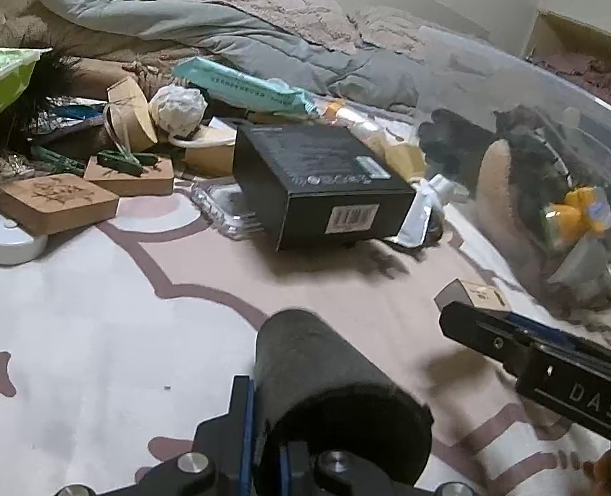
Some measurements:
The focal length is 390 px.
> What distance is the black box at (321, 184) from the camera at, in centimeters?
23.0 cm.
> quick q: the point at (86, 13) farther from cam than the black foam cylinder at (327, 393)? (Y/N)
Y.
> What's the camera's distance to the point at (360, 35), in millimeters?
890 mm.
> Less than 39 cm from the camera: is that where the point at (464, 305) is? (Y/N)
Y.
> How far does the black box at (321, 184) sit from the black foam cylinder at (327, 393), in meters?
0.159 m.
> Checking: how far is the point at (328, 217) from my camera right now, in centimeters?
23.8 cm.
